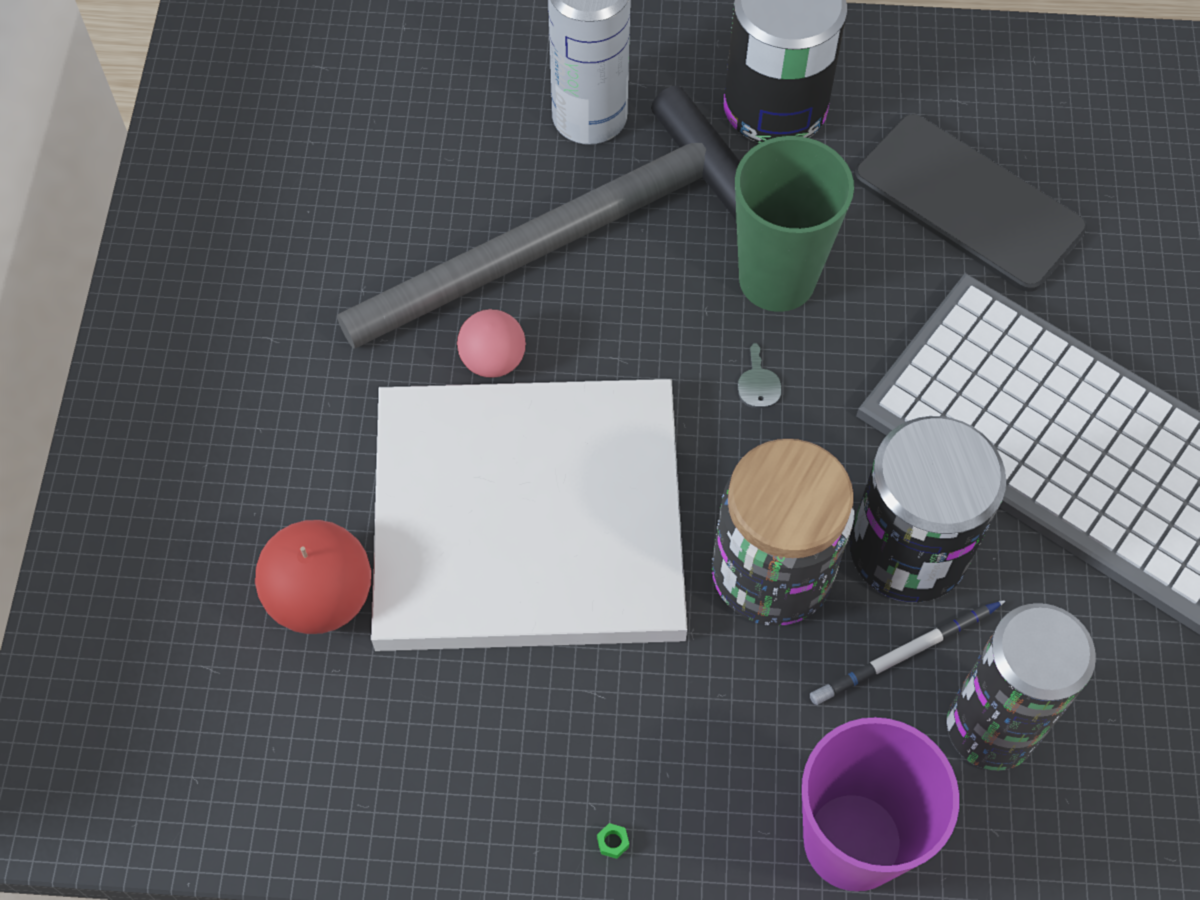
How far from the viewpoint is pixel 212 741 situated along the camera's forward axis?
38.10 inches

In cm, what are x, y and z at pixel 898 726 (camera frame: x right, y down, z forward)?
(15.7, 14.5, 87.0)

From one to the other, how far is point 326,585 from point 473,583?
9.1 centimetres

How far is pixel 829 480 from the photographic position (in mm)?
921

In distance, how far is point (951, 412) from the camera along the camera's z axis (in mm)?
1050

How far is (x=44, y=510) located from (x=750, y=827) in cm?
47.7

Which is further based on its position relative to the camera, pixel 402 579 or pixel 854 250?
pixel 854 250

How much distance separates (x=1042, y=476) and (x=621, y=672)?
291mm

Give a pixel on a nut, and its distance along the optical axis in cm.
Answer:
(618,832), 93.7 cm

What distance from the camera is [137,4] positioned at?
6.877 feet

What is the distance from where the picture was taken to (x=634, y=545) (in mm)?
1004

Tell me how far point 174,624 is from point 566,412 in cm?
27.3

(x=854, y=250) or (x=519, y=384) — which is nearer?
(x=519, y=384)

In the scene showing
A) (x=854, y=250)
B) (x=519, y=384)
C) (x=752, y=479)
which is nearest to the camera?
(x=752, y=479)

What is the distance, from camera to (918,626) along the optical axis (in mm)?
1002

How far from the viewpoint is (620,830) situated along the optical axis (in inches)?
36.84

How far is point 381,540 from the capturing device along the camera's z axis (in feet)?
3.297

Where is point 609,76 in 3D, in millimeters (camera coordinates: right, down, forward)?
(6, -249, 1103)

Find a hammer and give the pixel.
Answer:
(561, 222)
